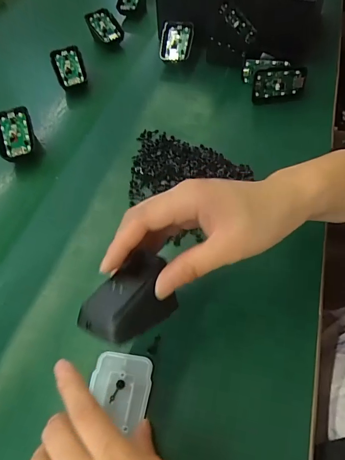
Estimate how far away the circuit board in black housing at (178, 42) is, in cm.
53.1
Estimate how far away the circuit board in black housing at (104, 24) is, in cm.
58.9
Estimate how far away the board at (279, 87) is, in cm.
47.0
